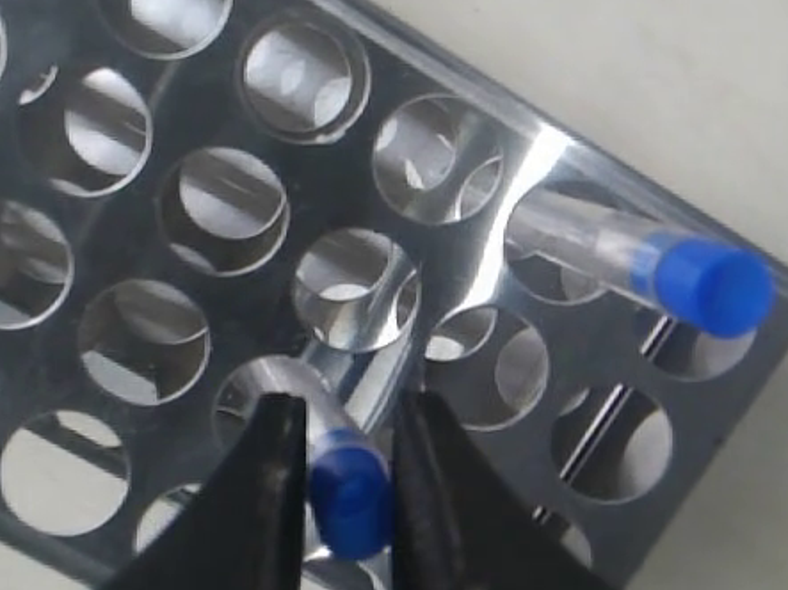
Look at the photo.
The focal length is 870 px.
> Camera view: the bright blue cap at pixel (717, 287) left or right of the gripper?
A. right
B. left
A
